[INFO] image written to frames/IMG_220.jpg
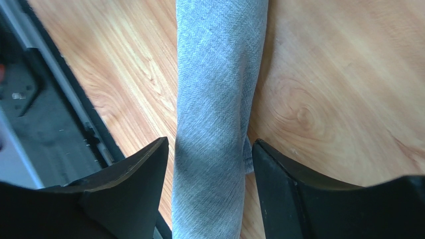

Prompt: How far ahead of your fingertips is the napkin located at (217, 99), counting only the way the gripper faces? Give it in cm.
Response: 1 centimeter

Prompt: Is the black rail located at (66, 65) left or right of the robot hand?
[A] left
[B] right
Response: A

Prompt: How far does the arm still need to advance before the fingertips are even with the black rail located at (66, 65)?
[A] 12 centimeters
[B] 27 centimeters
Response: A

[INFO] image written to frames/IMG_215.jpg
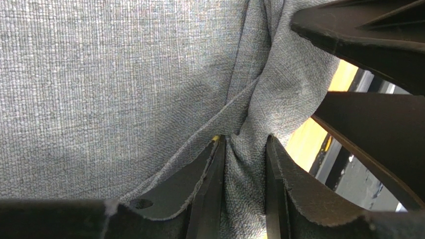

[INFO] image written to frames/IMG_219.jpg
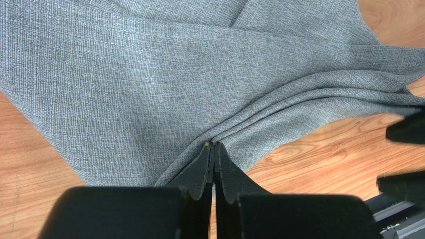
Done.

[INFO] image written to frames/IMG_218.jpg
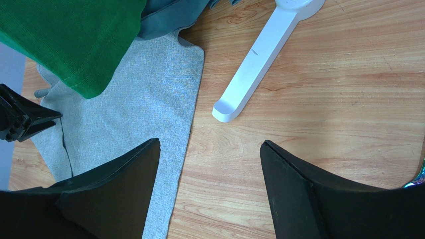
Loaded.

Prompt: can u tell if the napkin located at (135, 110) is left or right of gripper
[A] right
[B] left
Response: B

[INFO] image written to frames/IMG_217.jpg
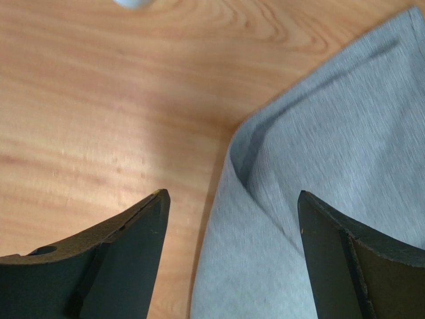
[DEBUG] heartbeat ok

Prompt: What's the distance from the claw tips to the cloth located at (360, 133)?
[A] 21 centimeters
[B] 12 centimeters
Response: B

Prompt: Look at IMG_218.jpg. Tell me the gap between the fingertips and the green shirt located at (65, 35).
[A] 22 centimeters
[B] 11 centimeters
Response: B

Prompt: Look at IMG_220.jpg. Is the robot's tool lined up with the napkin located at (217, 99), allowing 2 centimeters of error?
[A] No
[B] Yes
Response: A

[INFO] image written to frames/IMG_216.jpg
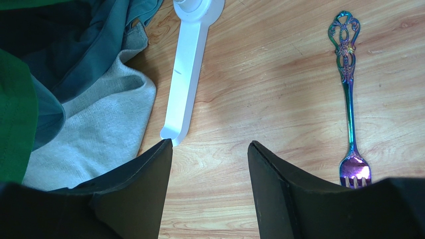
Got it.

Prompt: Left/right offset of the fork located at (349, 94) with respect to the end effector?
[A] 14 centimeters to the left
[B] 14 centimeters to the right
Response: B

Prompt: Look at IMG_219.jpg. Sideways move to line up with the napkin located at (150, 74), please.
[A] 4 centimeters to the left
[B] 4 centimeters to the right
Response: A

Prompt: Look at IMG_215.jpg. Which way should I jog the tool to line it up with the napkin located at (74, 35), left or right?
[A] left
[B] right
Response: A

